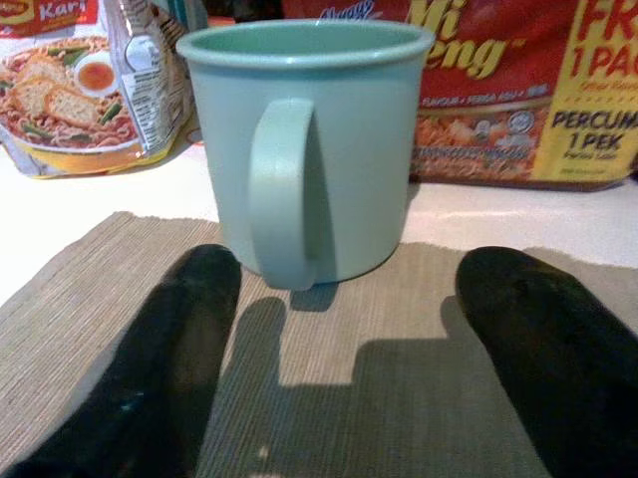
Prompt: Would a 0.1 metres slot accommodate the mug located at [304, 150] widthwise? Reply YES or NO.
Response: YES

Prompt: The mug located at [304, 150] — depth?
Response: 9.8 centimetres

